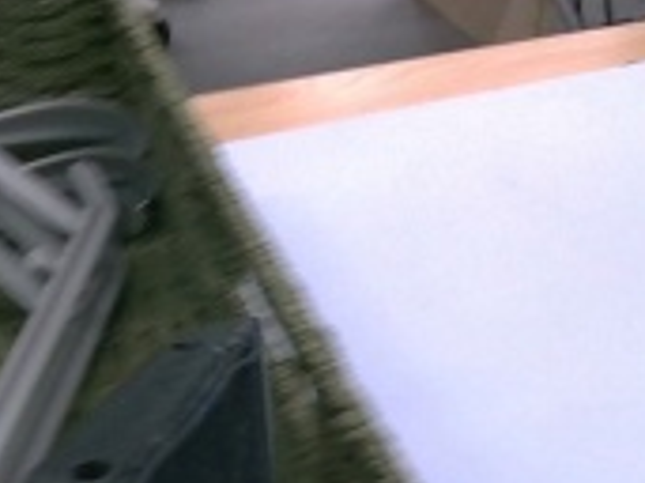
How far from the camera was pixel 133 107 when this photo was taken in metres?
0.354

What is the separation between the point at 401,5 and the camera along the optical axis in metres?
2.153

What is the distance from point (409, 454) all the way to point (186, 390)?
0.734ft

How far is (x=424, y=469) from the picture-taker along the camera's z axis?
289 mm

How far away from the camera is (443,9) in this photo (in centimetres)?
215.2

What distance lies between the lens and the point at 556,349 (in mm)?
335

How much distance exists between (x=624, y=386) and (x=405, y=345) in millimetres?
92

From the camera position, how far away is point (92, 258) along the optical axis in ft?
1.084

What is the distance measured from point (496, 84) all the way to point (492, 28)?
151.7 cm

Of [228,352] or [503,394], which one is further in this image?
[503,394]

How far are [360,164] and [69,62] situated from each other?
0.154 meters

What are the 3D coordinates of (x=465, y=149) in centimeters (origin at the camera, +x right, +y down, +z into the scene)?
(8.2, -5.2, 46.2)

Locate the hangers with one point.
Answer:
(13, 224)

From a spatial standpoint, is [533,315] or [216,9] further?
[216,9]

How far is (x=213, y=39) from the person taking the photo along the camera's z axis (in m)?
1.971

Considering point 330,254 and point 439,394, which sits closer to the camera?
point 439,394

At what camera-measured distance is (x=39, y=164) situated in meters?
0.349

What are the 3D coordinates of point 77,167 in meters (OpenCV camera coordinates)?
(-0.095, -0.028, 0.355)
